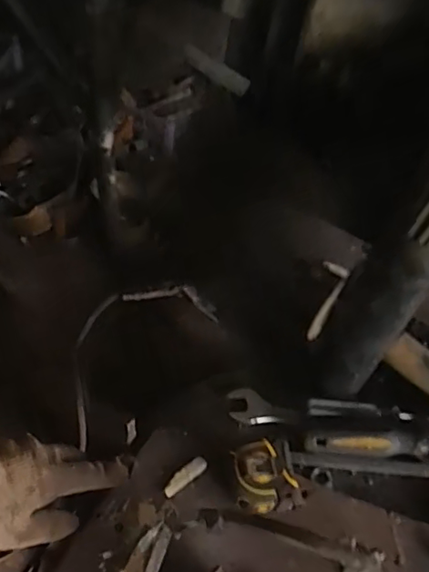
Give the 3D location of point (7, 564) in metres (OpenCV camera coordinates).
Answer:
(-0.438, 0.591, 1.103)

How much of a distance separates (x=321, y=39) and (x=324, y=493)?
1577 millimetres

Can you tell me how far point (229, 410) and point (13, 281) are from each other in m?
1.165

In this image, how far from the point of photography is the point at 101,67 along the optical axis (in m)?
1.702

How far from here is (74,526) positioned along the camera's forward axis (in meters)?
0.443

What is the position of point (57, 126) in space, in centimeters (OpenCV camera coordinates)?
(-43.9, -42.8, 166.7)

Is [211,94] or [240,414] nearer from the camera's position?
[240,414]

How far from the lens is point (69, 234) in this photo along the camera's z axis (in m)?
1.562

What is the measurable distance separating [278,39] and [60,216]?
0.803 metres

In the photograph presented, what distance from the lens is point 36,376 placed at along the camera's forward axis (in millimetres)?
1458

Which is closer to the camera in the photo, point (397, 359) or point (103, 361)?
point (397, 359)

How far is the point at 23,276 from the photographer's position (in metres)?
1.560

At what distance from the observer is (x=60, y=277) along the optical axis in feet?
5.080

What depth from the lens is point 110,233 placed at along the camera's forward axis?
1.551 meters

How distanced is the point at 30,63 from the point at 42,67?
3.8 centimetres

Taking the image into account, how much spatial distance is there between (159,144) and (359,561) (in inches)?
62.28

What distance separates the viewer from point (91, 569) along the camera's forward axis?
16.69 inches

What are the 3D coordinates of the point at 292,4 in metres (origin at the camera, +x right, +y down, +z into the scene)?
(0.188, -0.723, 1.779)

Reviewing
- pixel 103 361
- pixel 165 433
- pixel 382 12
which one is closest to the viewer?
pixel 165 433

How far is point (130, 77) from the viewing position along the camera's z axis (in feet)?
5.639

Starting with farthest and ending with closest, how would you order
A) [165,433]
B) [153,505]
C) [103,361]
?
[103,361] > [165,433] > [153,505]

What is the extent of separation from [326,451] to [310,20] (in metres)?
1.532

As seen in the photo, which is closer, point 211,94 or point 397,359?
point 397,359
